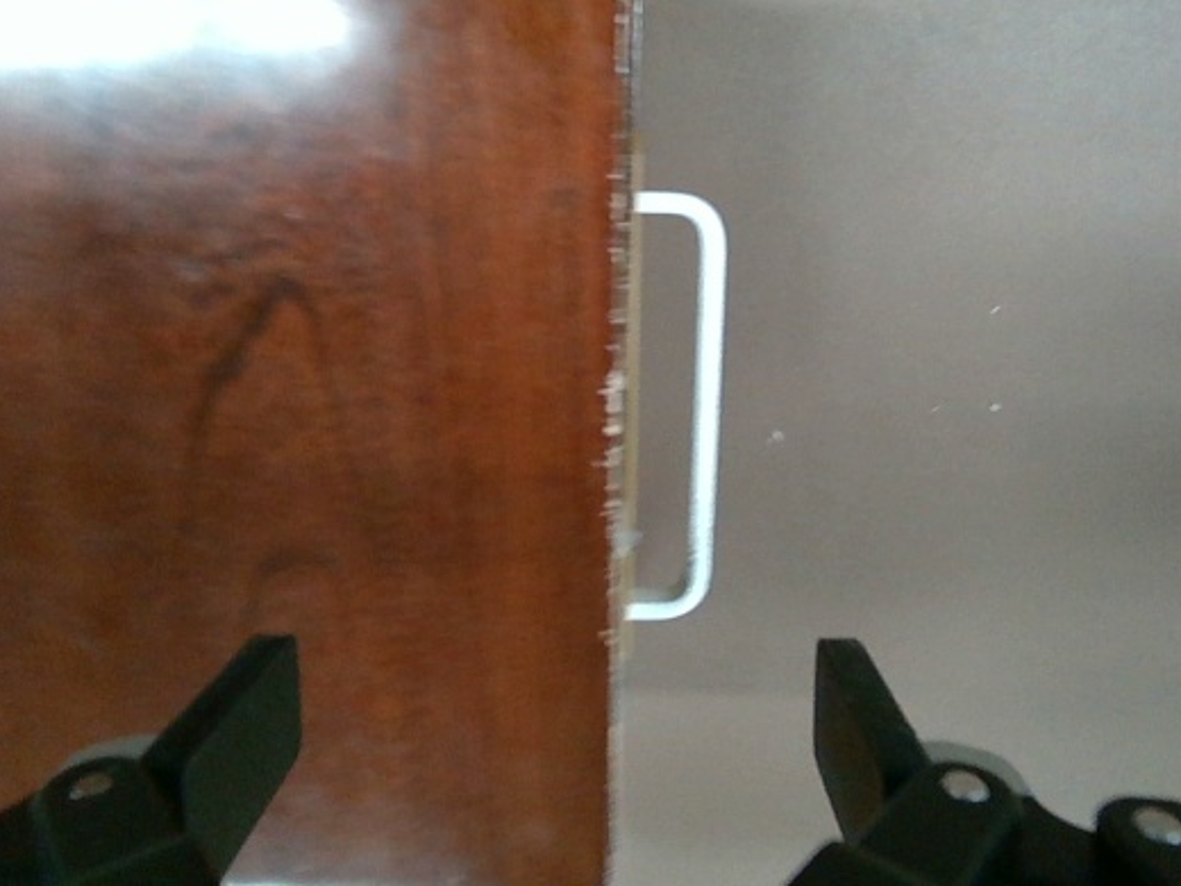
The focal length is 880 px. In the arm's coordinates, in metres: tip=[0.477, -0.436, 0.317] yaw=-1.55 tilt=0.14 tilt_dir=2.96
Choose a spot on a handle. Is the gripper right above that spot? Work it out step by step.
Handle: pixel (652, 603)
Spot straight below the gripper: (588, 471)
Error right in the picture ≈ 0.023 m
Error up in the picture ≈ -0.165 m
Picture right, in the arm's axes = (cos(yaw), sin(yaw)) = (cos(-1.55), sin(-1.55)) = (0.021, -1.000)
Picture up, in the arm's axes = (-sin(yaw), cos(yaw)) = (1.000, 0.021)
Move = error right · picture right + error up · picture up = 0.023 · (0.021, -1.000) + (-0.165) · (1.000, 0.021) = (-0.165, -0.026) m
Target = tip + move = (0.477, -0.436) + (-0.165, -0.026) = (0.312, -0.462) m
Length of the move = √((-0.165)² + (-0.026)²) = 0.167 m
Lined up (within 0.02 m)? 0.167 ≥ 0.02, so no
